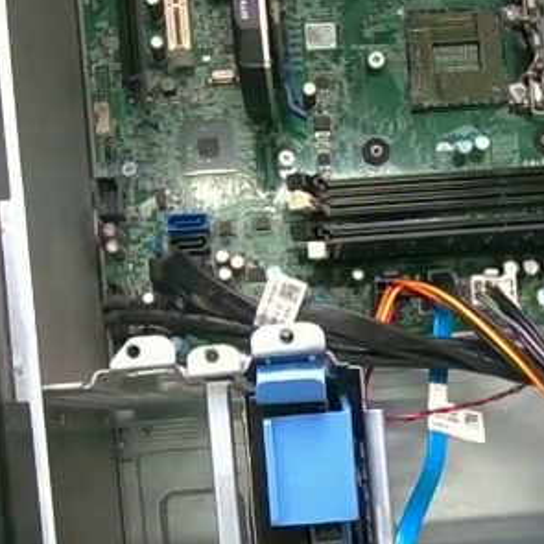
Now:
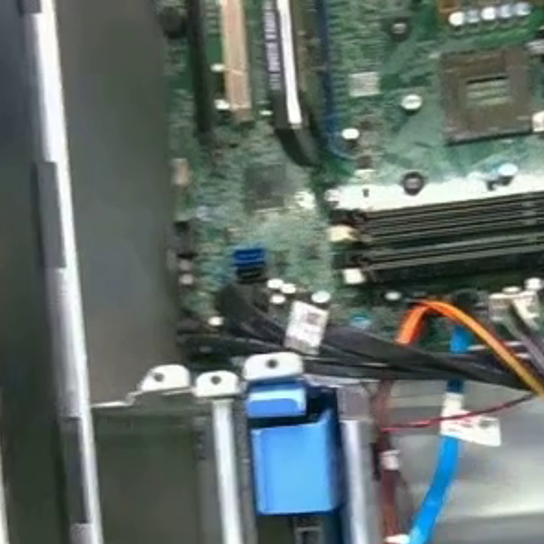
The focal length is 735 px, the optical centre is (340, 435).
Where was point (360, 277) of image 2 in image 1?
[323, 252]
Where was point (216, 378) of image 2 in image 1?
[212, 354]
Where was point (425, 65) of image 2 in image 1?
[388, 21]
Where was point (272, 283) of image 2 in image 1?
[218, 255]
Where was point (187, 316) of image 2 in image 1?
[113, 290]
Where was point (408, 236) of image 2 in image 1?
[375, 209]
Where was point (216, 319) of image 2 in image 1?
[150, 296]
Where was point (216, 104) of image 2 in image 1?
[150, 42]
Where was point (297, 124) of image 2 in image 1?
[269, 63]
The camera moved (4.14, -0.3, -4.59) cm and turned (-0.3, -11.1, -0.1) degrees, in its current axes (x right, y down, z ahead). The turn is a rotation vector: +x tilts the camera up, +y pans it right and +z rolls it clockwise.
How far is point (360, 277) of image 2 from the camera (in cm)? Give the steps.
Same point in image 1: (323, 252)
Lens distortion: small
With the camera's turn undone = (323, 252) rotated by (0.3, 11.1, 0.1) degrees = (467, 245)
Shift in x = 467 - 360 = 107 px
Pixels from centre = 467 - 340 = 127 px
Depth = (focal length · move right - pixels from centre · move ahead) / shift = (735 · 4.14 - 127 · (-4.59)) / 107 = (3042.9 - (-582.93)) / 107 = 3625.83 / 107 = 33.9 cm
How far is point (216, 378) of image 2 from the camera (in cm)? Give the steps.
Same point in image 1: (212, 354)
Lens distortion: small
With the camera's turn undone = (212, 354) rotated by (0.3, 11.1, 0.1) degrees = (356, 351)
Shift in x = 356 - 216 = 140 px
Pixels from centre = 356 - 340 = 16 px
Depth = (focal length · move right - pixels from centre · move ahead) / shift = (735 · 4.14 - 16 · (-4.59)) / 140 = (3042.9 - (-73.44)) / 140 = 3116.34 / 140 = 22.3 cm
